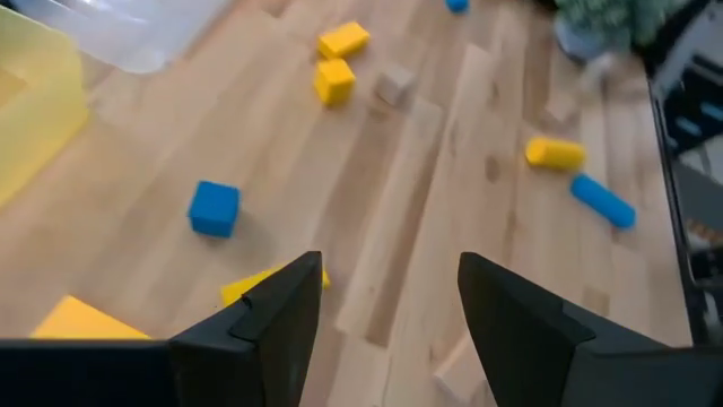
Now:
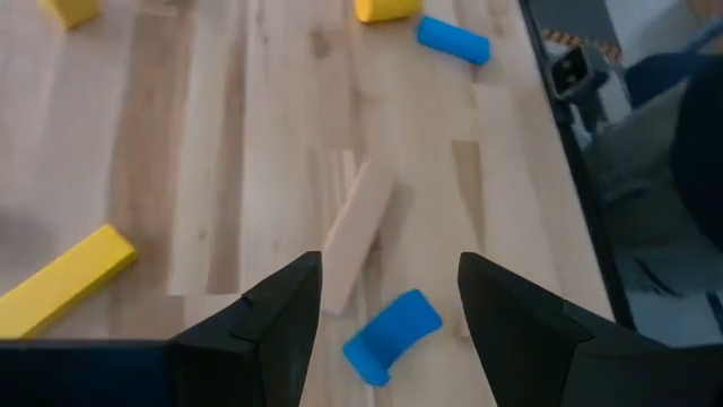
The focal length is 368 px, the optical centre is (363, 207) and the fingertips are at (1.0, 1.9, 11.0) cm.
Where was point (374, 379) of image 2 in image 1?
out of view
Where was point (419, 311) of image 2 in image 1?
out of view
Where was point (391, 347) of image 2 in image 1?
out of view
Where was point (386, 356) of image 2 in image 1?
out of view
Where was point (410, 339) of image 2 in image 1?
out of view
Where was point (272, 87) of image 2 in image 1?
[450, 192]
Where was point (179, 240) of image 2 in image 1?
[353, 286]
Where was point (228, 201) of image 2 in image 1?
[397, 269]
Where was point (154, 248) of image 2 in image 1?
[336, 285]
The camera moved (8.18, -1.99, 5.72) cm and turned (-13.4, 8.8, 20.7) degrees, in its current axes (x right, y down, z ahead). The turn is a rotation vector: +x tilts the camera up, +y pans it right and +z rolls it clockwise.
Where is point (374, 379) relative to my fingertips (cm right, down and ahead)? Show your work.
Match in image 1: out of view, so can't triangulate
Depth by eye ≈ 23.0 cm
Right of the camera ≈ 0.7 cm
Down from the camera ≈ 10.9 cm
Offset = (right, down, depth) - fingertips = (0.7, 10.9, 23.0) - (1.0, 1.9, 11.0) = (-0.3, 9.0, 12.0) cm
Between the fingers? no
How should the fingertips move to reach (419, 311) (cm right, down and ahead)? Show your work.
Match in image 1: out of view, so can't triangulate
Depth by eye ≈ 25.1 cm
Right of the camera = (x - centre x) · depth / focal length = (419 - 363) · 25.1 / 368 = 3.8 cm
Down from the camera = (y - centre y) · depth / focal length = (311 - 207) · 25.1 / 368 = 7.1 cm
Offset = (right, down, depth) - fingertips = (3.8, 7.1, 25.1) - (1.0, 1.9, 11.0) = (2.8, 5.2, 14.1) cm
Between the fingers? no
